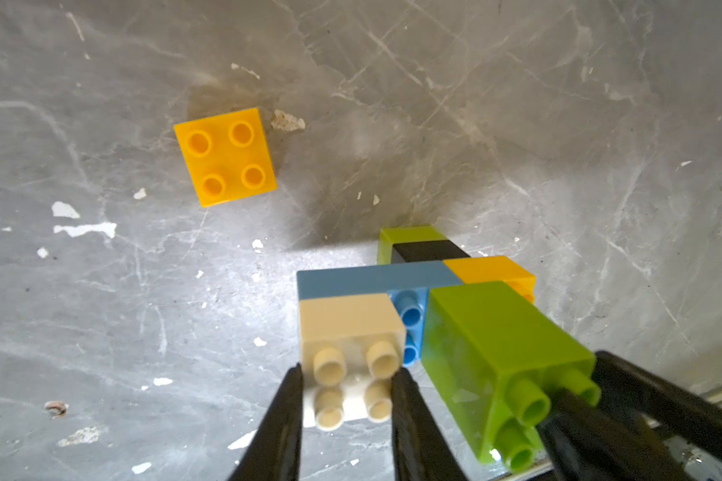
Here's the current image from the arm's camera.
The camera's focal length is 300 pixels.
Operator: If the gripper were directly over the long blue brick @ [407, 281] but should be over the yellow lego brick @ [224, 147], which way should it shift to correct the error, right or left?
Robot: left
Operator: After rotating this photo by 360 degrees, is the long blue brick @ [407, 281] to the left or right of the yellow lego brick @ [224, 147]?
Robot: right
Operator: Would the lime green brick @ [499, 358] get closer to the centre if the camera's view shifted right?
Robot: yes
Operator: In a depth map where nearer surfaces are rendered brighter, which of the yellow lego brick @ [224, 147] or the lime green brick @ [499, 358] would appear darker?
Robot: the yellow lego brick
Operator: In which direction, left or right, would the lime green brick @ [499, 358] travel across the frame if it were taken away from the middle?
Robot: right
